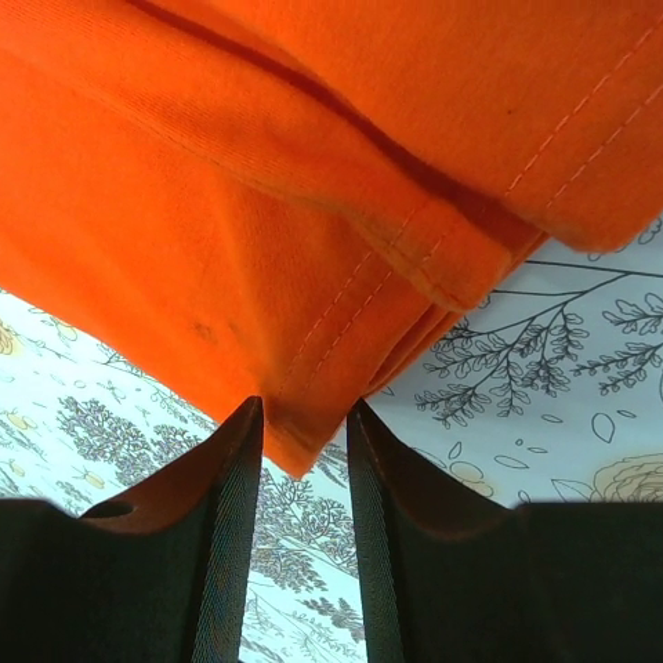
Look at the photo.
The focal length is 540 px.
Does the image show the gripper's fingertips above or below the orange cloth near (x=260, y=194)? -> below
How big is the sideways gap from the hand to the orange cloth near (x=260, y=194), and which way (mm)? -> 9 mm left
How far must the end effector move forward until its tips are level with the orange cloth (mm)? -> approximately 16 mm
